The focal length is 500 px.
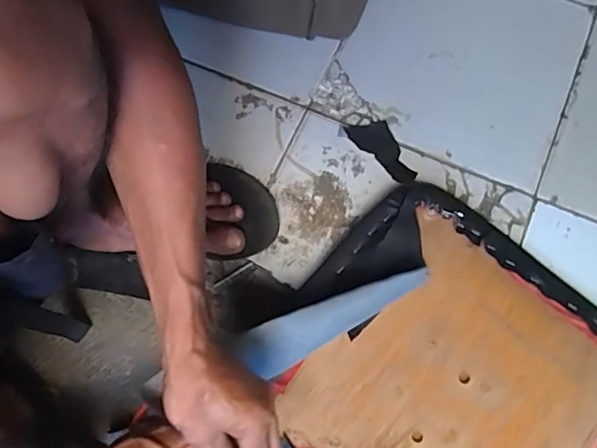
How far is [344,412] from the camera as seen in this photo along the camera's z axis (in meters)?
0.510

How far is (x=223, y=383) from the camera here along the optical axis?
0.381m

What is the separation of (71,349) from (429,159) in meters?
0.476

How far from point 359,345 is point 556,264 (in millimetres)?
246

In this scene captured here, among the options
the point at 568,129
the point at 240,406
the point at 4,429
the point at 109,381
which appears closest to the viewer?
the point at 240,406

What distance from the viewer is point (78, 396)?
551 mm

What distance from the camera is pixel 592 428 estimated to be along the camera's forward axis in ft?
1.642

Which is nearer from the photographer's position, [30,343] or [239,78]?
[30,343]

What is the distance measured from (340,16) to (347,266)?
0.883 feet

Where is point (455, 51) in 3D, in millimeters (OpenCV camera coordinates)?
(206, -228, 665)

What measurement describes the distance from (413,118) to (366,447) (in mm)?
390

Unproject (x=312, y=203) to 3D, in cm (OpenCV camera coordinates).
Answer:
(1.6, -2.4, 60.4)

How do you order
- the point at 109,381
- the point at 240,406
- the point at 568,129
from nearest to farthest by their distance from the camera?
the point at 240,406
the point at 109,381
the point at 568,129

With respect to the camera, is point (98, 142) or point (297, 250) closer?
point (98, 142)

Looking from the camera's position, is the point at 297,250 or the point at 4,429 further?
the point at 297,250

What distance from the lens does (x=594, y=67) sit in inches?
25.92

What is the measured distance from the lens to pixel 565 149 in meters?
0.624

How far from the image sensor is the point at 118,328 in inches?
22.75

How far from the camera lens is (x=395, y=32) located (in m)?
0.676

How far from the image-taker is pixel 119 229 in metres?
0.528

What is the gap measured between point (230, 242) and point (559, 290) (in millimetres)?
365

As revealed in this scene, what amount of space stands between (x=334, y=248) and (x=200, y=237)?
22.8cm

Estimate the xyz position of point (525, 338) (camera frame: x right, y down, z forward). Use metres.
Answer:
(0.236, 0.119, 0.525)
